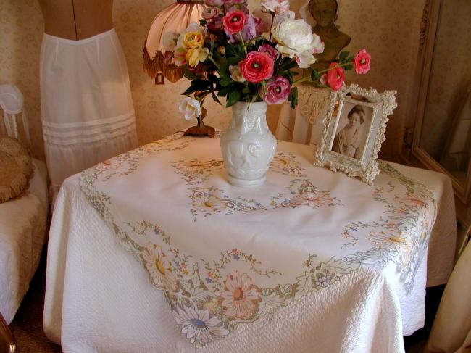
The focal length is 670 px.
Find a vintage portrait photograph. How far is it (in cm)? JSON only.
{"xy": [355, 131], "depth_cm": 180.1}
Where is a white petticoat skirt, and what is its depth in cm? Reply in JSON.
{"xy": [85, 103], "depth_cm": 228.6}
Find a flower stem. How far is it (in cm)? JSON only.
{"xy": [319, 72], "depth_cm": 165.6}
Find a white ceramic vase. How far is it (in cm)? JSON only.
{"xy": [248, 145], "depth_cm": 171.9}
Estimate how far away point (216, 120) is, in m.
2.533
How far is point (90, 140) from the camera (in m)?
2.342
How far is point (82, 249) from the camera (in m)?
1.817
